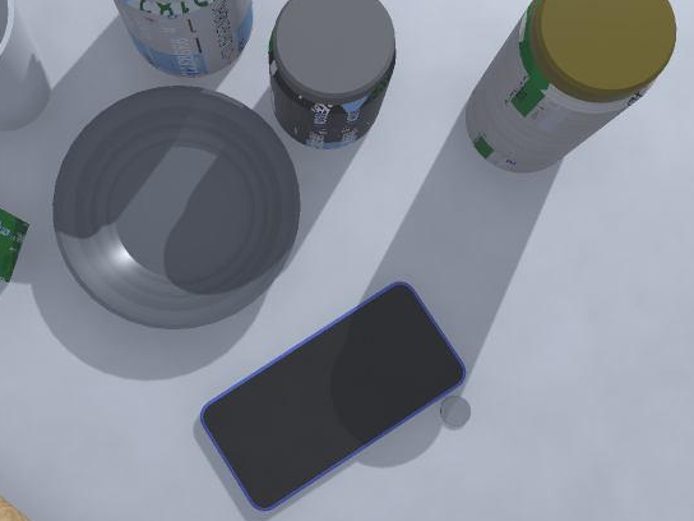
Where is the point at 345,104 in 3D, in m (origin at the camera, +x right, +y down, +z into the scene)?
(-0.001, -0.083, 0.439)

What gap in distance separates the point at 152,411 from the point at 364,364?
0.430 feet

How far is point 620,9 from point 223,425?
30.7 centimetres

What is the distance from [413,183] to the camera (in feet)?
1.72

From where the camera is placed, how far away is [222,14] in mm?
447

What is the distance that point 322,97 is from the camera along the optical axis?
427 millimetres

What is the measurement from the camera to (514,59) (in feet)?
1.35

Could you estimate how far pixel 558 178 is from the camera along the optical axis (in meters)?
0.53

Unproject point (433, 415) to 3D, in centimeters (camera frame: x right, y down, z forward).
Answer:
(5.2, 9.4, 50.5)

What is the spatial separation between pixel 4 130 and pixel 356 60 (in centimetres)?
23.6

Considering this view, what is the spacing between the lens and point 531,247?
52.2 centimetres

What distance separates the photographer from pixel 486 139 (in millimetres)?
498

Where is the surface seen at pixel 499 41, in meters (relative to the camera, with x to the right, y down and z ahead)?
(0.097, -0.140, 0.539)

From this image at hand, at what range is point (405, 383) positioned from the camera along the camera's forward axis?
498 mm

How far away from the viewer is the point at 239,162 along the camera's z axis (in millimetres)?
509
